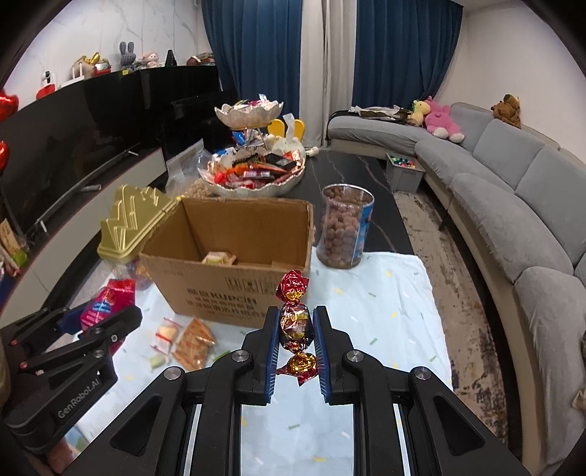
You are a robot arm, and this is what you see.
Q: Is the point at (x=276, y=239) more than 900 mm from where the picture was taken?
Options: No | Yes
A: No
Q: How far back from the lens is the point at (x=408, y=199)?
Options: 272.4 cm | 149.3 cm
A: 149.3 cm
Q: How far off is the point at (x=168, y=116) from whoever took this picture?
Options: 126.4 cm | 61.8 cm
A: 126.4 cm
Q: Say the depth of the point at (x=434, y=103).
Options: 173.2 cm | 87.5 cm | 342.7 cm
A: 173.2 cm
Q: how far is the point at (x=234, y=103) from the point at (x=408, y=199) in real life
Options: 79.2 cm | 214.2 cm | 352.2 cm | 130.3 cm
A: 214.2 cm
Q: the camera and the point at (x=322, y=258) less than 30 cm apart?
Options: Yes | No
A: No
